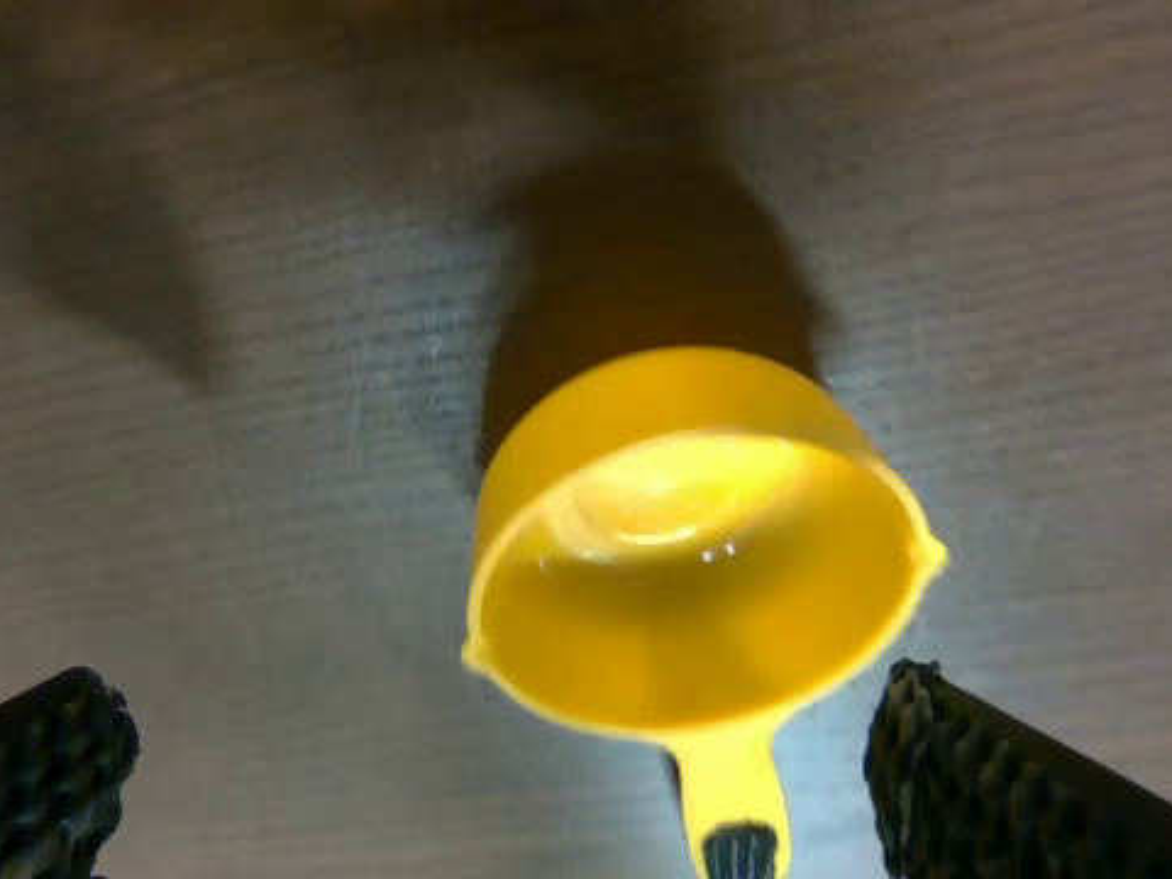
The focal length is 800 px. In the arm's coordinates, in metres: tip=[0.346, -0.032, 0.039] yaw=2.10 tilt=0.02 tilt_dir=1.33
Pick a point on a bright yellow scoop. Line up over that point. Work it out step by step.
Bright yellow scoop: pixel (709, 557)
Where the gripper would land: (498, 608)
Offset right in the image ≈ 0.039 m
Offset up in the image ≈ -0.012 m, after correcting for the viewing angle (in raw pixels, the point is above the landing spot)
Image right, in the arm's axes = (cos(yaw), sin(yaw)) = (cos(2.10), sin(2.10)) = (-0.505, 0.863)
Image up, in the arm's axes = (-sin(yaw), cos(yaw)) = (-0.863, -0.505)
Move = offset right · image right + offset up · image up = 0.039 · (-0.505, 0.863) + (-0.012) · (-0.863, -0.505) = (-0.009, 0.040) m
Target = tip + move = (0.346, -0.032) + (-0.009, 0.040) = (0.337, 0.008) m
Length of the move = √((-0.009)² + 0.040²) = 0.041 m
Already lined up (within 0.02 m)? 0.041 ≥ 0.02, so no
